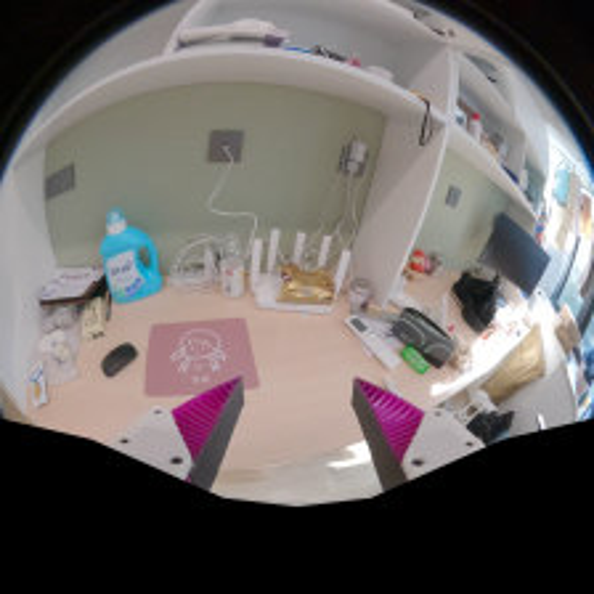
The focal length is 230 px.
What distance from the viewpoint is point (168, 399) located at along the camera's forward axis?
0.391 metres

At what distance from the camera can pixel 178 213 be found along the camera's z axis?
0.581 meters

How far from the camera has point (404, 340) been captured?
616mm

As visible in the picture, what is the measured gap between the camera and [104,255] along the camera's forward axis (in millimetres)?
444

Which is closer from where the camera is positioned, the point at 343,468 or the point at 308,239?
the point at 308,239

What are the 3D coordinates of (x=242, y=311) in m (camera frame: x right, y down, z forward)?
(-0.151, 0.042, 0.630)

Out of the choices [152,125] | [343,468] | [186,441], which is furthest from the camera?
[343,468]

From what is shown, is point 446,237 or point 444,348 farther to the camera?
point 446,237

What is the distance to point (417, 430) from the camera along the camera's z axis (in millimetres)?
83

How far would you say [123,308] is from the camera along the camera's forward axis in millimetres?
539

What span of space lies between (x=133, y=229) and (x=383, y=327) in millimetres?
770

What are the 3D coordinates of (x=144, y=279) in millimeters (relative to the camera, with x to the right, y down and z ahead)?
(-440, -48, 562)

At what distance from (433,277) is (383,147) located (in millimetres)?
708

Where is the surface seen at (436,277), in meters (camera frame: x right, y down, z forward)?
(0.707, -0.098, 1.030)

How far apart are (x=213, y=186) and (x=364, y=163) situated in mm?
456

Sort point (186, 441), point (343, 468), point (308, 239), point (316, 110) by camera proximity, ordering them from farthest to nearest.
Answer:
1. point (343, 468)
2. point (308, 239)
3. point (316, 110)
4. point (186, 441)

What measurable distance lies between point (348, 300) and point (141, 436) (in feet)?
2.292

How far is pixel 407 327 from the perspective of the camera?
593mm

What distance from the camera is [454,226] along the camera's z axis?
0.924 meters

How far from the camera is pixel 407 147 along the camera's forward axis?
489 mm

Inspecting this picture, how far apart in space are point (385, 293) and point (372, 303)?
0.076m

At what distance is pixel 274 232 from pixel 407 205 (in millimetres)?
379

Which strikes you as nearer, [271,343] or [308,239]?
[271,343]
